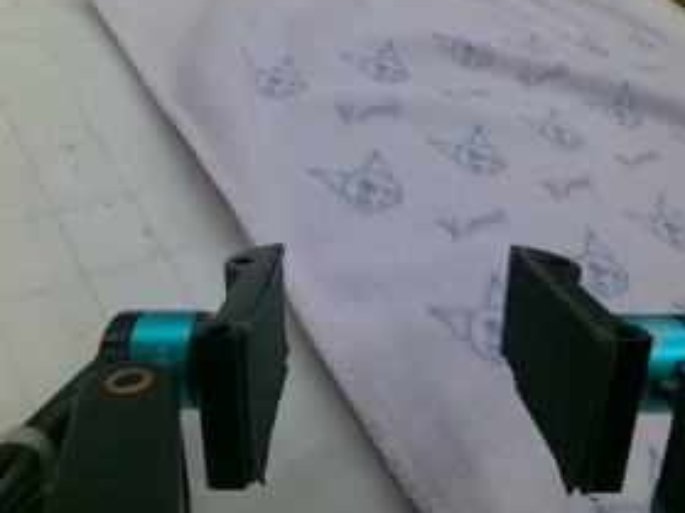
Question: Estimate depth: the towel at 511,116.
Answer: Looks like 239 mm.

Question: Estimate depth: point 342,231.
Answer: Looks like 165 mm.

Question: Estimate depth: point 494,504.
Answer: Looks like 121 mm.

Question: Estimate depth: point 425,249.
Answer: Looks like 170 mm.

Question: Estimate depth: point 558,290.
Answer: Looks like 84 mm.

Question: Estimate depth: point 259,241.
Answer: Looks like 150 mm.

